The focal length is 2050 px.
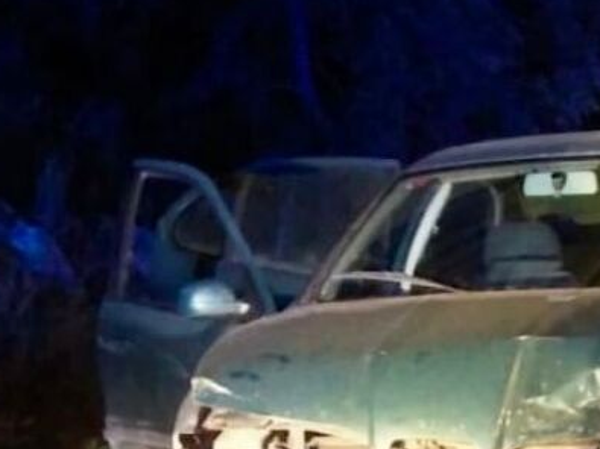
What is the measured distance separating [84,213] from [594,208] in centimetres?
970

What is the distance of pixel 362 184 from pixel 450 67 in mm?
10169

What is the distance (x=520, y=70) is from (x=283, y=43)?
9.46 ft

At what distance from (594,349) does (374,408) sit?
2.20ft

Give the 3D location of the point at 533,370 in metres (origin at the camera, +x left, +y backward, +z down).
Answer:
(-0.68, -5.92, 0.43)

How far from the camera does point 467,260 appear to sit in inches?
306

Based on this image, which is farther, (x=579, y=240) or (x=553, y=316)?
(x=579, y=240)

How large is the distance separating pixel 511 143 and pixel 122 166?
9.94m

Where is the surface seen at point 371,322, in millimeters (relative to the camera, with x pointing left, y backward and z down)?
(-231, -6651, 318)

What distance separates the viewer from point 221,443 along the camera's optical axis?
21.2ft

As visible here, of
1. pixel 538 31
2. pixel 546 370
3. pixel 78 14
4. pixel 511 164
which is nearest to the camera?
pixel 546 370

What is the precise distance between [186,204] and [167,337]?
88 centimetres

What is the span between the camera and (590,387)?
19.2ft

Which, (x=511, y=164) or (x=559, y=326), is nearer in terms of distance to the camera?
(x=559, y=326)

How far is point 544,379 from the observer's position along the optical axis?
19.3 ft

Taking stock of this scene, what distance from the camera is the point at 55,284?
13.0 m

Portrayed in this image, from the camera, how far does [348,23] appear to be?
59.7 ft

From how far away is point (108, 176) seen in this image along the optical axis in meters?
17.6

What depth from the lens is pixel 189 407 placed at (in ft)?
21.2

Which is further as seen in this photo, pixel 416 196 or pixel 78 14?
pixel 78 14

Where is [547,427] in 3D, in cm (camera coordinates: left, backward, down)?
(-71, -583, 58)

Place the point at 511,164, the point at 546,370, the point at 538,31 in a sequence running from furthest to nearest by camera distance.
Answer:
1. the point at 538,31
2. the point at 511,164
3. the point at 546,370

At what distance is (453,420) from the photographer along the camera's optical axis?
19.2ft
